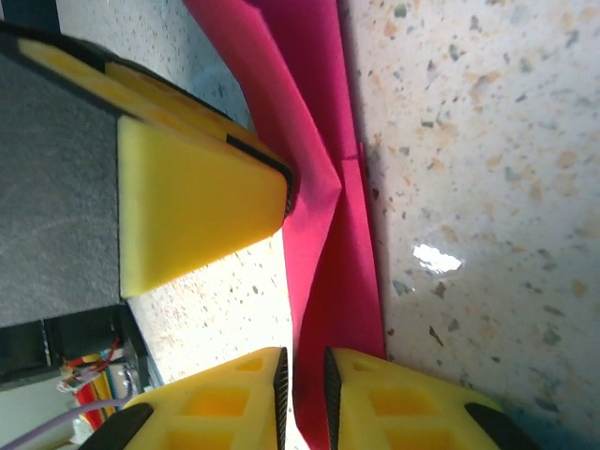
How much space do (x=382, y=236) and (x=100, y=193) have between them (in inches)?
2.24

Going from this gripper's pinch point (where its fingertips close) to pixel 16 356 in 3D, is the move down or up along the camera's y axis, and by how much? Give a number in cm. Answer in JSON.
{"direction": "down", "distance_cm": 8.7}

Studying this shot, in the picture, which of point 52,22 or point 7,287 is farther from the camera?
point 52,22

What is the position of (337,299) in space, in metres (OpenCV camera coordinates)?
(0.009, 0.018, 0.093)

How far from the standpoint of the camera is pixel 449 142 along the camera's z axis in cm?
6.5

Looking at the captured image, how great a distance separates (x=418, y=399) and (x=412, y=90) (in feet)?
0.190

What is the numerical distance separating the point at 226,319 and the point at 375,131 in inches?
4.77

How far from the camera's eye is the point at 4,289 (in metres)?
0.071

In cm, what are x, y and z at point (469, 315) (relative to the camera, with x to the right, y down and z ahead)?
(3.1, 1.6, 6.7)

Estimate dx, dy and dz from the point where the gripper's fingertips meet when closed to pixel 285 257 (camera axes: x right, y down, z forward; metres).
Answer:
(-0.006, -0.026, 0.017)

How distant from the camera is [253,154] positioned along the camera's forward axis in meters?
0.102

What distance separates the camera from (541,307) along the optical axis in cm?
5.7

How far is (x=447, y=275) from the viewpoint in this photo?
0.229 ft

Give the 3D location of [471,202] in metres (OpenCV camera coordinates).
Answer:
(0.029, -0.004, 0.063)

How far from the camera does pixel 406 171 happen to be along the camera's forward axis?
0.073 meters

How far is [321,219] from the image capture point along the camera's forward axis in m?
0.091

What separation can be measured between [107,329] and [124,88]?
40.0cm

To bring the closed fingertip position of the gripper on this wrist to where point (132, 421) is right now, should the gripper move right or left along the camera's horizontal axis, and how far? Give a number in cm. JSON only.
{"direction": "left", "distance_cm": 2.8}

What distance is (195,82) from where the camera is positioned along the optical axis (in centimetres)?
15.2

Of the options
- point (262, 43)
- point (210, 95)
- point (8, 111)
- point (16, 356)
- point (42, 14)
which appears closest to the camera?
point (8, 111)

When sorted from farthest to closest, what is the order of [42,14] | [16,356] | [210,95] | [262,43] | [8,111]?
[42,14], [16,356], [210,95], [262,43], [8,111]

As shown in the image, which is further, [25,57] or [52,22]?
[52,22]

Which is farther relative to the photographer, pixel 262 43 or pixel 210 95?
pixel 210 95

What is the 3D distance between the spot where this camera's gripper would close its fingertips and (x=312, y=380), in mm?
9

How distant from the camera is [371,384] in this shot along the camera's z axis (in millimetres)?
69
